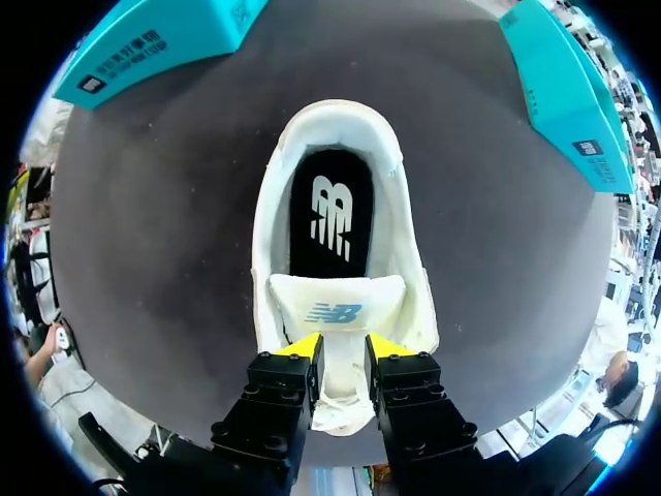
If I'm looking through this camera, how far away is the spot at [440, 130]? (in centimeters) Answer in a sentence.
The spot at [440, 130] sits 18.6 cm from the camera.
Which one is farther, camera-wise: the spot at [397, 197] or the spot at [411, 166]? Answer in a sentence.
When the spot at [397, 197] and the spot at [411, 166] are compared by camera distance, the farther is the spot at [411, 166].
Depth estimate for the spot at [510, 222], please. (in centimeters) Answer in a sentence.
From the viewpoint of this photo, the spot at [510, 222] is 21.3 cm away.
